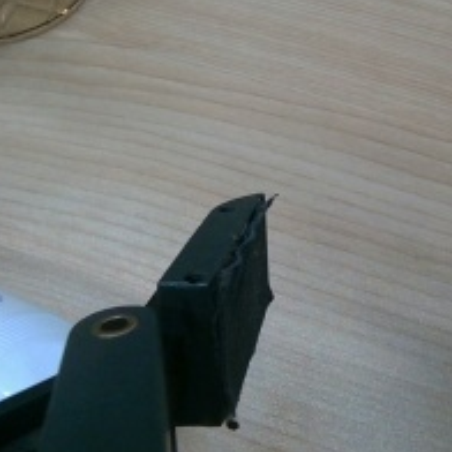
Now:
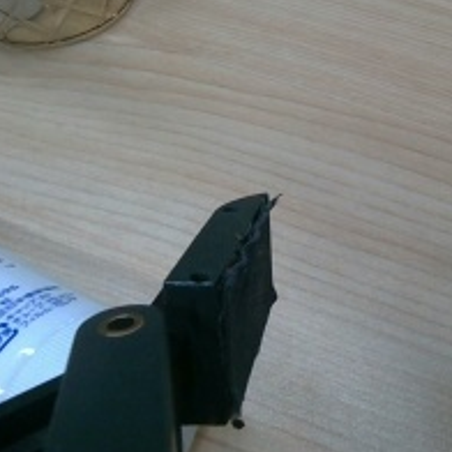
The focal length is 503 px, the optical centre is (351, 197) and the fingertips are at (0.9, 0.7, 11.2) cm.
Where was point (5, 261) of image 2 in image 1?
out of view
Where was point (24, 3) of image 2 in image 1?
out of view
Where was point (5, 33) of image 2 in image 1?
out of view
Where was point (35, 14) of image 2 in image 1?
out of view
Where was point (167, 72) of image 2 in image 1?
[120, 67]
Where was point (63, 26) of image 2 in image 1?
[9, 22]
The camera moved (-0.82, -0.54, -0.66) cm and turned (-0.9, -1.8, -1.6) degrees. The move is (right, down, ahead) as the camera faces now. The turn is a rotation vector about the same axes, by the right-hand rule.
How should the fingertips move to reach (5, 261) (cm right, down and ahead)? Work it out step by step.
In image 1: out of view, so can't triangulate
Depth by eye ~ 12.8 cm
Right of the camera = (x - centre x) * depth / focal length = (5 - 351) * 12.8 / 503 = -8.8 cm
Down from the camera = (y - centre y) * depth / focal length = (261 - 197) * 12.8 / 503 = 1.6 cm
From the fingertips = (right, down, depth) - fingertips = (-8.8, 1.6, 12.8) - (0.9, 0.7, 11.2) = (-9.7, 0.9, 1.6) cm
If I closed now, would that point be between the fingertips? no
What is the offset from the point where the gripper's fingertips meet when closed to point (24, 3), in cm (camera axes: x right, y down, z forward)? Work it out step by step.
In image 1: out of view, so can't triangulate
Depth by eye ~ 20.2 cm
Right of the camera ~ -13.3 cm
Down from the camera ~ -7.9 cm
From the fingertips = (right, down, depth) - fingertips = (-13.3, -7.9, 20.2) - (0.9, 0.7, 11.2) = (-14.2, -8.6, 9.0) cm
If I closed now, would that point be between the fingertips? no
